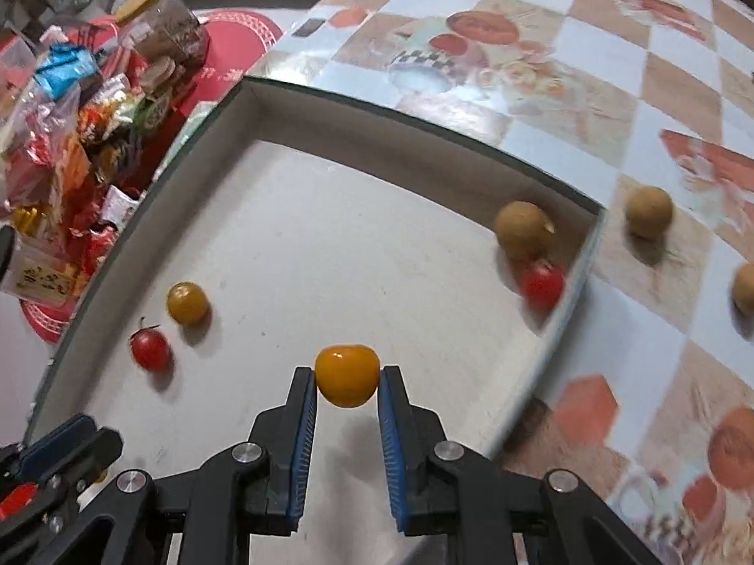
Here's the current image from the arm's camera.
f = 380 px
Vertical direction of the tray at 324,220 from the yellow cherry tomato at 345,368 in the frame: up
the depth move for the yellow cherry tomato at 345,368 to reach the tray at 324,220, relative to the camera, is farther
